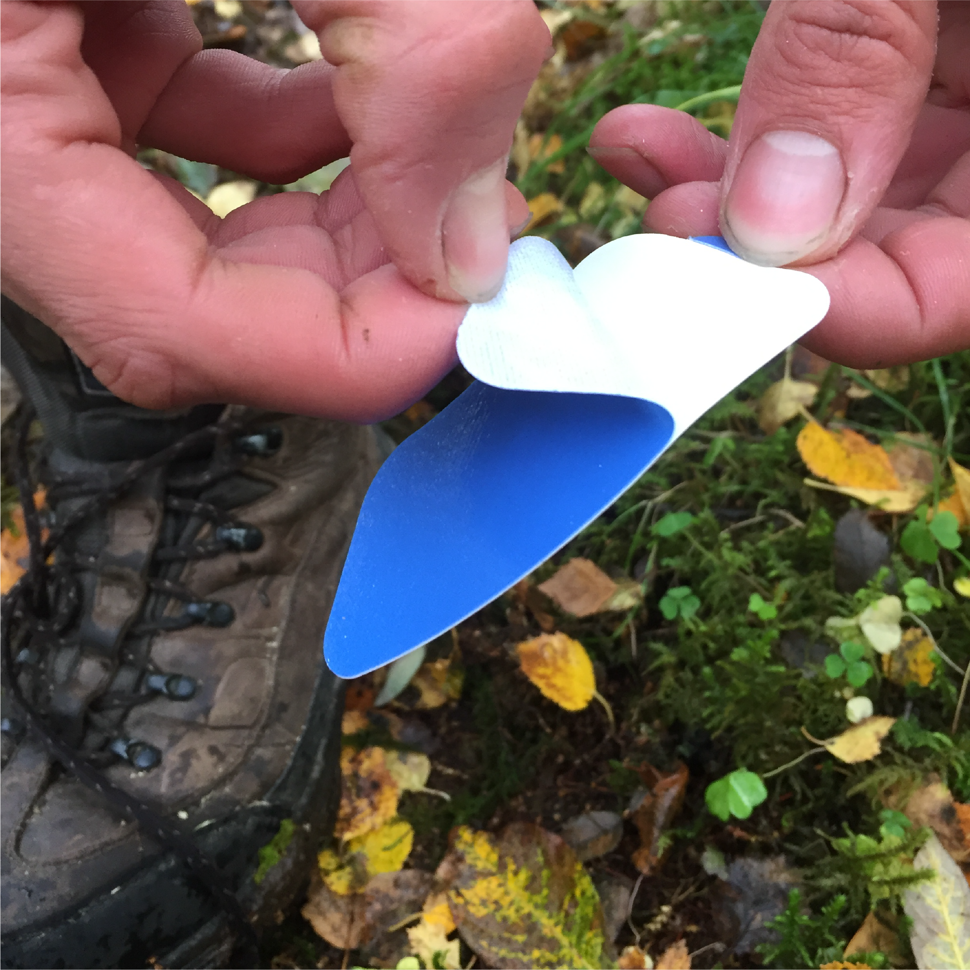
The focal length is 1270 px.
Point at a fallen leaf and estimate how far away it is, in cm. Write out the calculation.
Location: (365, 907)
Edges: (310, 922), (434, 884)
Size in the image = sqrt((434 - 310)**2 + (922 - 884)**2) = 130 px
True size ~ 3.7 cm
Distance from the camera = focal length * true size / size in the image = 1270 * 3.7 / 130 = 36.1 cm
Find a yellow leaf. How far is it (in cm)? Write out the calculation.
Location: (880, 495)
Edges: (805, 483), (920, 500)
Size in the image = sqrt((920 - 805)**2 + (500 - 483)**2) = 116 px
True size ~ 3.5 cm
Distance from the camera = focal length * true size / size in the image = 1270 * 3.5 / 116 = 38.3 cm
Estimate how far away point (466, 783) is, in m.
0.378
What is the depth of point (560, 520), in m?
0.261
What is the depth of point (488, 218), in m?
0.261
